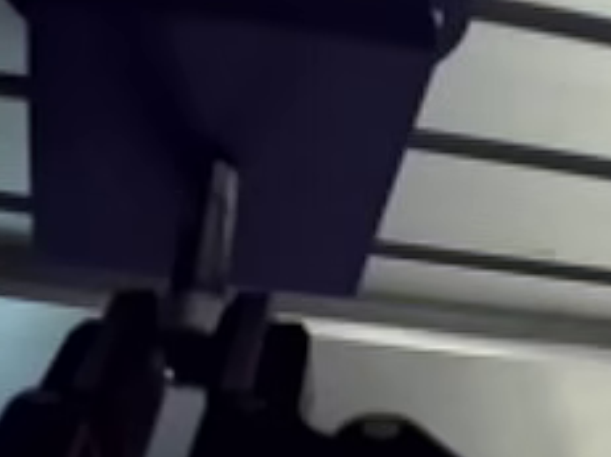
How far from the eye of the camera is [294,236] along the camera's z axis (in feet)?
0.709

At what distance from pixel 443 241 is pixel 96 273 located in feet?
0.374

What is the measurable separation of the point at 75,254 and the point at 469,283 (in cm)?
16.3

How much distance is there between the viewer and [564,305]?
1.153 feet

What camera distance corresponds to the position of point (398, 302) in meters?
0.348

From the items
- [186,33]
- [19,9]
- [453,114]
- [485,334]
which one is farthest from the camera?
[485,334]

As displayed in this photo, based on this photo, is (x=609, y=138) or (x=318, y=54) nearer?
(x=318, y=54)

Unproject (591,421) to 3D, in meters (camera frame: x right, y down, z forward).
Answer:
(0.114, 0.078, 0.390)

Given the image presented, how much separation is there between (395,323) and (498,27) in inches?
4.83

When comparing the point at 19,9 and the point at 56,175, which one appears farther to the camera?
the point at 19,9

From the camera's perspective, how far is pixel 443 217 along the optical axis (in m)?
0.316

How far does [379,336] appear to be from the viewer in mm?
347

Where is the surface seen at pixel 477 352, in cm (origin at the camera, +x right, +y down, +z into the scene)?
(6.0, 4.4, 35.3)

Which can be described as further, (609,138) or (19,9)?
(609,138)

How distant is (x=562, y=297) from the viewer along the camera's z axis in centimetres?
34.8

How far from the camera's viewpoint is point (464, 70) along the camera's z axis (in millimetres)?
271

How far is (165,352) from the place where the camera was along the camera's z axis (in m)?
0.168

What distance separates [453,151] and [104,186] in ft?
0.412

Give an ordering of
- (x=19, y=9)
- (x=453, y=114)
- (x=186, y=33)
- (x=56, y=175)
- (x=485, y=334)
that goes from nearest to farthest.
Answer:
(x=186, y=33), (x=56, y=175), (x=19, y=9), (x=453, y=114), (x=485, y=334)

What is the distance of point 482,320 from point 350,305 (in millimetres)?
47

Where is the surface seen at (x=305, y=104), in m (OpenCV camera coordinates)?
(0.000, -0.023, 0.189)

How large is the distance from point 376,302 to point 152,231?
146 mm

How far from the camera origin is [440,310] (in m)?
0.349
